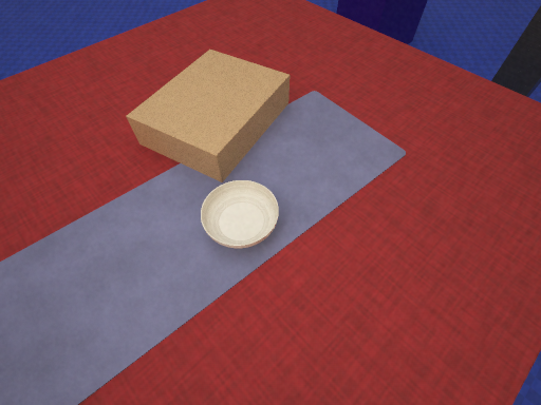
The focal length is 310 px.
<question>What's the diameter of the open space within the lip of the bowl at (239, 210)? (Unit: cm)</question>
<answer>10.7</answer>
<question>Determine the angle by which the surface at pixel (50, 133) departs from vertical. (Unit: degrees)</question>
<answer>90</answer>
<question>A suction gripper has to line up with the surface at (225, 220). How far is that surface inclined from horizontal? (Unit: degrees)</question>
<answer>1</answer>
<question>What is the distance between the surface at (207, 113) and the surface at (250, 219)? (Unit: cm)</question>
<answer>19.3</answer>
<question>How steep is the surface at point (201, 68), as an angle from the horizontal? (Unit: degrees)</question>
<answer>0</answer>
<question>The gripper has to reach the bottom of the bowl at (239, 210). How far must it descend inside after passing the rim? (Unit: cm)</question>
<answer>2.8</answer>
